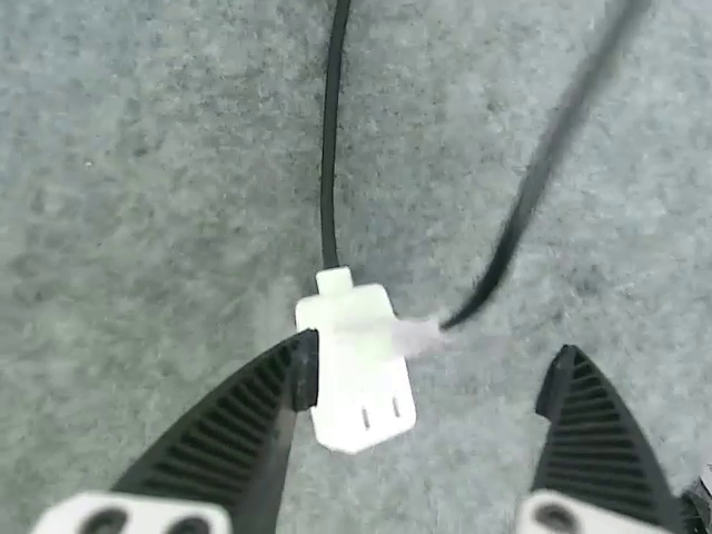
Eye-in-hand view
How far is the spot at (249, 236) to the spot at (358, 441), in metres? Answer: Around 0.078m, point to point.
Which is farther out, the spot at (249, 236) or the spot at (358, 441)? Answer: Looks like the spot at (249, 236).
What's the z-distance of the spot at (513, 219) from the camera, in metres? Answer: About 0.193m from the camera.
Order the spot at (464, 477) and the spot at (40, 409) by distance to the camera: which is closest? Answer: The closer one is the spot at (40, 409).
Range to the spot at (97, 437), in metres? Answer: I'd estimate 0.161m.
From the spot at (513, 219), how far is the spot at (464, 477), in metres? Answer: That's roughly 0.100m.
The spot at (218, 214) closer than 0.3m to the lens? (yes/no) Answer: Yes
